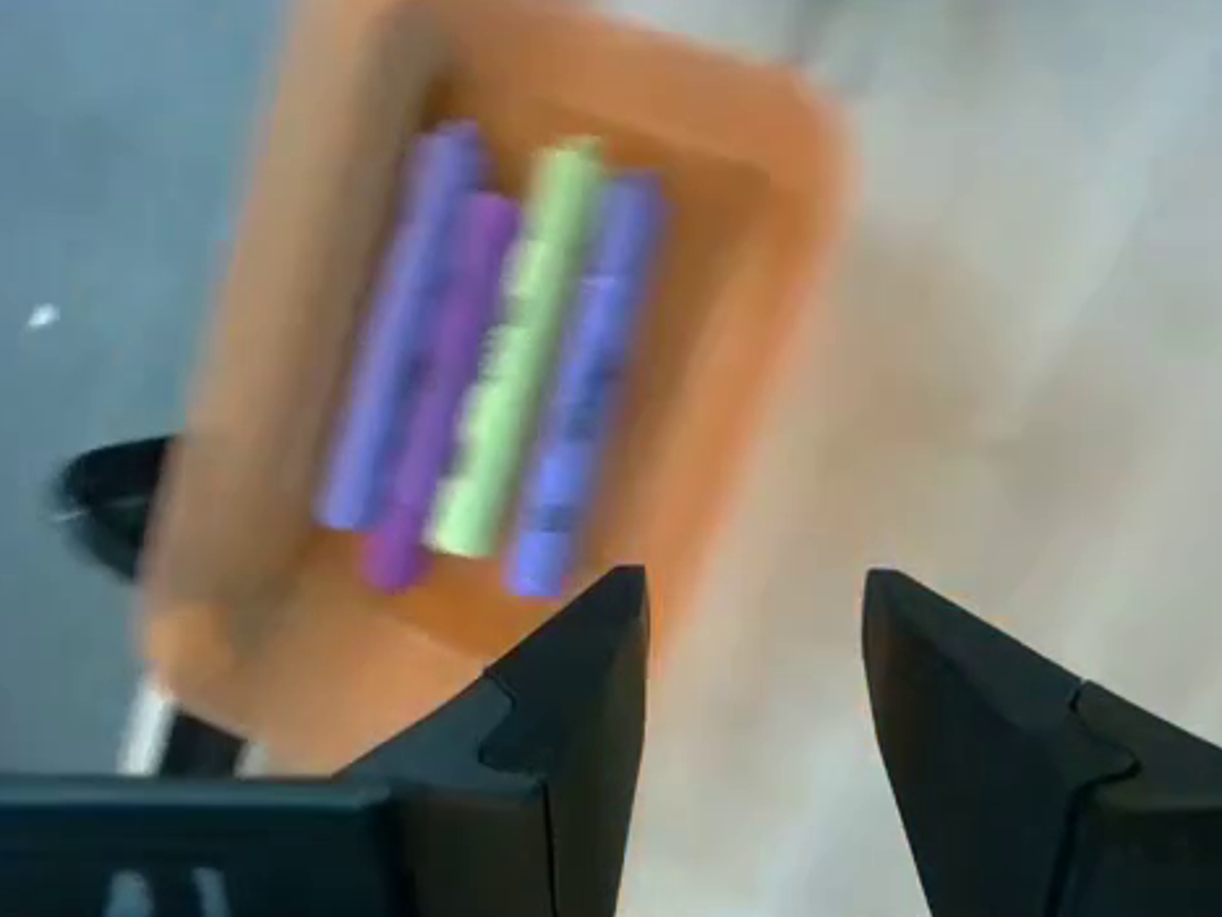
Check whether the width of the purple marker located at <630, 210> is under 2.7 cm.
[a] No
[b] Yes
b
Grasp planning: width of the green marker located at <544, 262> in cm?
1.8 cm
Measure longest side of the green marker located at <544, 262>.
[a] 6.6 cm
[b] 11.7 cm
b
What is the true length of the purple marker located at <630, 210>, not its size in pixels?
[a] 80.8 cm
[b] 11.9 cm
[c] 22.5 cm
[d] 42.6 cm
b
